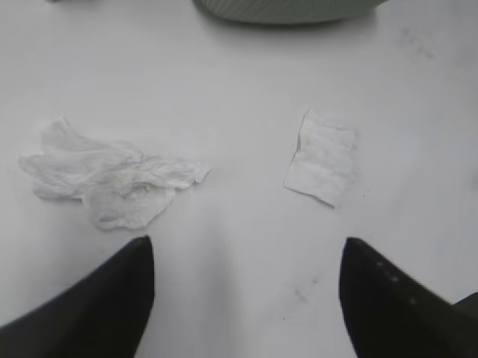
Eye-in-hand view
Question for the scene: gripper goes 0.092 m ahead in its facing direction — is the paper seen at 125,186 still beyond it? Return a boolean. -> True
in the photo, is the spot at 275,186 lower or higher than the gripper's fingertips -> Higher
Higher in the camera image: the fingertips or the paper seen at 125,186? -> The paper seen at 125,186
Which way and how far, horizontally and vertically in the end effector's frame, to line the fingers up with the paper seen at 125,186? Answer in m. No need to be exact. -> Left: 0.08 m and down: 0.03 m
